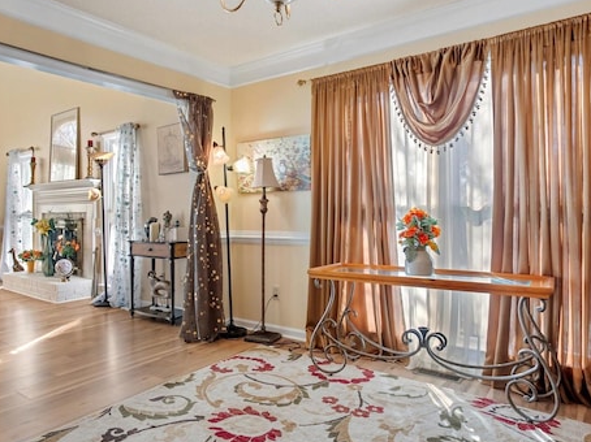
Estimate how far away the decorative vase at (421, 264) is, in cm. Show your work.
Opposite edges: (404, 263), (433, 263)
Physical span ~ 18.9 cm
Span in pixels = 433 - 404 = 29 px
Focal length ~ 440 px
Distance from the camera = focal length * physical span / span in pixels = 440 * 18.9 / 29 = 286.8 cm
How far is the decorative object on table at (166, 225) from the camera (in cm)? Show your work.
Opposite edges: (168, 210), (165, 241)
Physical span ~ 35.0 cm
Span in pixels = sqrt((168 - 165)**2 + (241 - 210)**2) = 31 px
Distance from the camera = focal length * physical span / span in pixels = 440 * 35.0 / 31 = 496.8 cm
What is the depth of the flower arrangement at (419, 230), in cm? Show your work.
Opposite edges: (415, 206), (415, 250)
Physical span ~ 28.8 cm
Span in pixels = 250 - 206 = 44 px
Distance from the camera = focal length * physical span / span in pixels = 440 * 28.8 / 44 = 288.0 cm
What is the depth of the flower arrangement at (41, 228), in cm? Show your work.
Opposite edges: (32, 226), (54, 226)
Physical span ~ 33.9 cm
Span in pixels = 54 - 32 = 22 px
Distance from the camera = focal length * physical span / span in pixels = 440 * 33.9 / 22 = 678.0 cm
